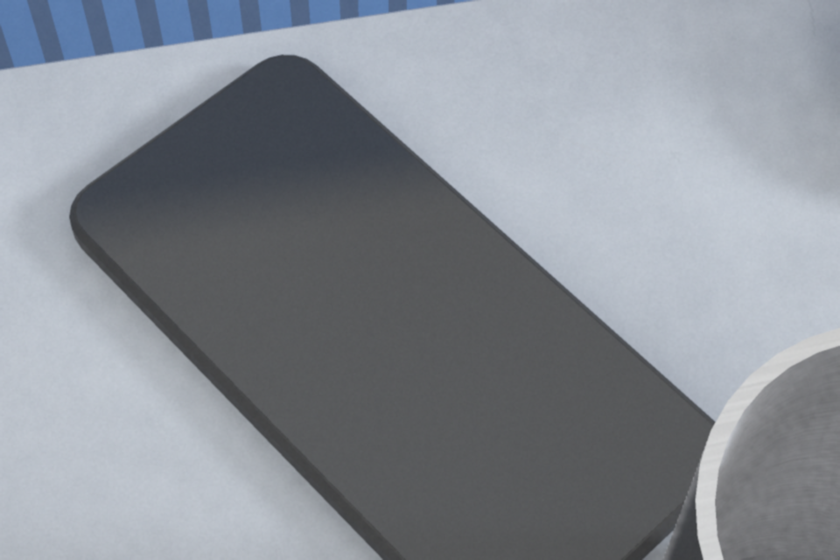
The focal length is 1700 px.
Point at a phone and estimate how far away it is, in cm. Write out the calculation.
Pixel: (389, 332)
Edge pixels: (287, 460), (496, 226)
Apparent size = sqrt((496 - 287)^2 + (460 - 226)^2) = 314 px
True size ≈ 7.6 cm
Distance = focal length * true size / apparent size = 1700 * 7.6 / 314 = 41.1 cm
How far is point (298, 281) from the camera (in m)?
0.397
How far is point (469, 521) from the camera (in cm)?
36.8
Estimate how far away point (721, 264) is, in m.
0.410
